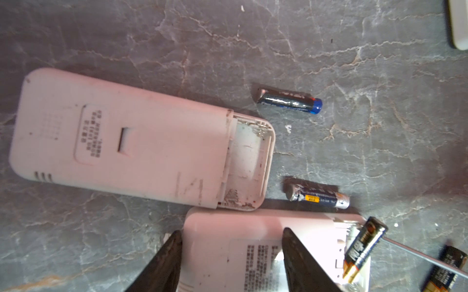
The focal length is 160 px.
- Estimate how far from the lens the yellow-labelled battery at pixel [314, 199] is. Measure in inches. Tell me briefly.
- The yellow-labelled battery at pixel [314, 199] appears at a camera distance of 4.2 in.
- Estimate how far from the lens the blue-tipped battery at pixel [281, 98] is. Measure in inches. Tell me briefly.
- The blue-tipped battery at pixel [281, 98] appears at a camera distance of 4.1 in.
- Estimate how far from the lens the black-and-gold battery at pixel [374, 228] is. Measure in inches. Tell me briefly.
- The black-and-gold battery at pixel [374, 228] appears at a camera distance of 4.2 in.
